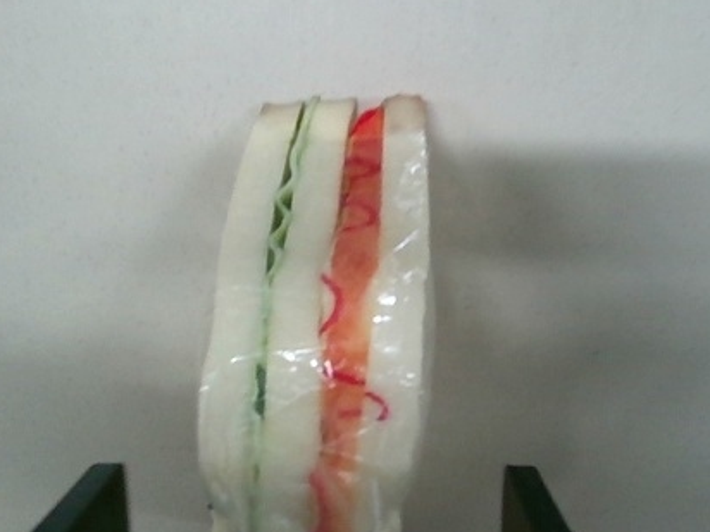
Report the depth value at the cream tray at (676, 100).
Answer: Roughly 0.179 metres.
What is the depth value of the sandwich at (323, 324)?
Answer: Roughly 0.136 metres.
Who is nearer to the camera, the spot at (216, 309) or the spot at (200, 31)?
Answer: The spot at (216, 309).
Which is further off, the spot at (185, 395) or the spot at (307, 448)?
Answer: The spot at (185, 395).
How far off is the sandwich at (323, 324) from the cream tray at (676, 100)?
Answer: Roughly 0.118 metres.
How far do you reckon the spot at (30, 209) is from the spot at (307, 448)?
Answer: Roughly 0.129 metres.
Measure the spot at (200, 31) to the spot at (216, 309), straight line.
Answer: Roughly 0.085 metres.
